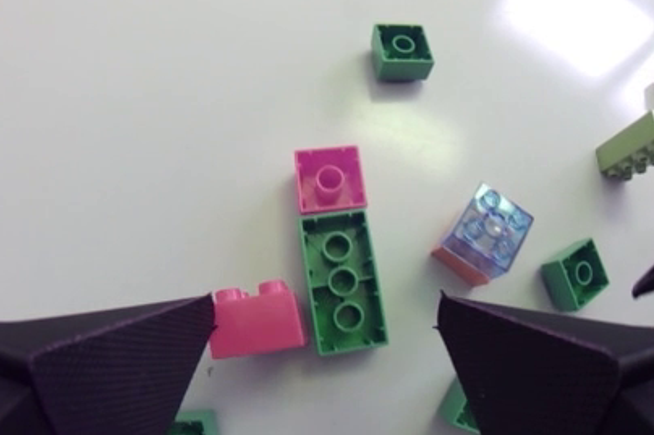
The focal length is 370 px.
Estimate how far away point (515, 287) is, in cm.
18.1
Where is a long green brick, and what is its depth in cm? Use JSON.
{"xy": [348, 324], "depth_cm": 15.8}
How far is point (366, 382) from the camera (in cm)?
16.6
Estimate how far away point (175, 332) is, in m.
0.085
